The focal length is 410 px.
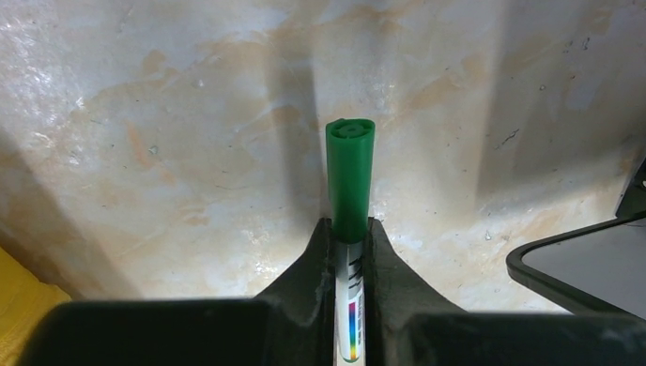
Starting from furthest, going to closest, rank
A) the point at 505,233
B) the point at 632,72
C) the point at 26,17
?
the point at 505,233, the point at 632,72, the point at 26,17

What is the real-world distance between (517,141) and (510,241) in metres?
0.058

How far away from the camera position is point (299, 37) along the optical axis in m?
0.110

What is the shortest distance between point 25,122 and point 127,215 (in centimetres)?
3.8

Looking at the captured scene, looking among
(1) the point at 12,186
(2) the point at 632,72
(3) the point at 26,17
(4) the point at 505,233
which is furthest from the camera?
(4) the point at 505,233

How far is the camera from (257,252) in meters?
0.153

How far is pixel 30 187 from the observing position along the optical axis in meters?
0.119

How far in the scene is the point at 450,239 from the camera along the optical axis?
0.571 feet

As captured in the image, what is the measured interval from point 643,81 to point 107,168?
0.623ft

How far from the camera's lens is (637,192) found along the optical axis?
17.6 cm

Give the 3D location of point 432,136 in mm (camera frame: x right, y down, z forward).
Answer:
(38, -16, 139)

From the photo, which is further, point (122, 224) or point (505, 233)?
point (505, 233)

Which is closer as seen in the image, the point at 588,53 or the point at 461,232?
the point at 588,53

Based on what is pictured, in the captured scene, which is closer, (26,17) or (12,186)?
(26,17)

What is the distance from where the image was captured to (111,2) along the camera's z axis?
0.317 feet

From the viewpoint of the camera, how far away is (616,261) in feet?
0.419

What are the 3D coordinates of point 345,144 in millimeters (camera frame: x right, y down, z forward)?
(6, -10, 108)

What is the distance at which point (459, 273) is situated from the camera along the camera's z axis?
190mm

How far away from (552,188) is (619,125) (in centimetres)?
3.6

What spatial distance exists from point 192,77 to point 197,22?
0.049ft

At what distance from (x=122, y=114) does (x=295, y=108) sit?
0.047 m

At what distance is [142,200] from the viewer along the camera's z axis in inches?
5.10

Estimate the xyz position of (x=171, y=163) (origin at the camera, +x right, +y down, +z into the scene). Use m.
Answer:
(-0.045, -0.006, 0.124)
